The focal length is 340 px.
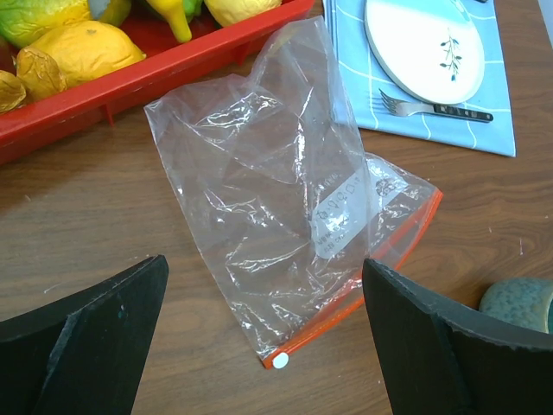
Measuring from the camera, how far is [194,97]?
0.305 metres

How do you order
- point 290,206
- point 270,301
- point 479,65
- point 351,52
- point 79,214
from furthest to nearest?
point 479,65 > point 351,52 > point 290,206 > point 270,301 > point 79,214

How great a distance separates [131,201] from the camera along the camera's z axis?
30.0cm

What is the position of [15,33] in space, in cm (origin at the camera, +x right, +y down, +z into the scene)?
(-20.1, -13.3, 25.2)

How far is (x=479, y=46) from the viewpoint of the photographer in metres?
0.508

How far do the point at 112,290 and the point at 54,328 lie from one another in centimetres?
2.7

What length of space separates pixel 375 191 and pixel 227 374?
9.72 inches

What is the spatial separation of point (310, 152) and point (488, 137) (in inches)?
11.46

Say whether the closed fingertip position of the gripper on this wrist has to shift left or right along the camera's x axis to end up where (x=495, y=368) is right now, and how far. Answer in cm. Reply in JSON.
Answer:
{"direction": "right", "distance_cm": 4.6}

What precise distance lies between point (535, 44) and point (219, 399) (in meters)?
0.738

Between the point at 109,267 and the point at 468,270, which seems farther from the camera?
the point at 468,270

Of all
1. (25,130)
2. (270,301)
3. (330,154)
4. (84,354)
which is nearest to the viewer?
(84,354)

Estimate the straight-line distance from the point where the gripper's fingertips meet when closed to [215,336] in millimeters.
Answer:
187

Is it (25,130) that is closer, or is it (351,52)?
(25,130)

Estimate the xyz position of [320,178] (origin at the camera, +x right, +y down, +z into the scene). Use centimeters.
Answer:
(4.2, -3.5, 37.4)

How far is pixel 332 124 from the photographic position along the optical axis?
39.2 centimetres

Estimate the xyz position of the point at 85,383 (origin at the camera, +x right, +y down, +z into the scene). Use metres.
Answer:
(-0.051, 0.045, 0.087)

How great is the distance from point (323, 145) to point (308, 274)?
0.146 metres

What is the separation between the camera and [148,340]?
128 millimetres

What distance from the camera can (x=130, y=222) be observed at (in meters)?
0.296

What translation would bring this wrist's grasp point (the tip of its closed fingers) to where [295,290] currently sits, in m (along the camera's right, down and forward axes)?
(0.022, 0.056, 0.191)

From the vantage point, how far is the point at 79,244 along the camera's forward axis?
279 mm

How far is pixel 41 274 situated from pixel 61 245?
0.085 ft

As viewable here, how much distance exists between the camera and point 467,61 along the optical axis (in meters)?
0.492

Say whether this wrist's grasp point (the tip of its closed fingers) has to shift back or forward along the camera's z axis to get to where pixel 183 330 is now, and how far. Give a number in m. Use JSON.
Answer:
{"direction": "forward", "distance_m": 0.147}

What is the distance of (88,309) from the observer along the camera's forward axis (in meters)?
0.087

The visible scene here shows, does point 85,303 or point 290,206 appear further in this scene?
point 290,206
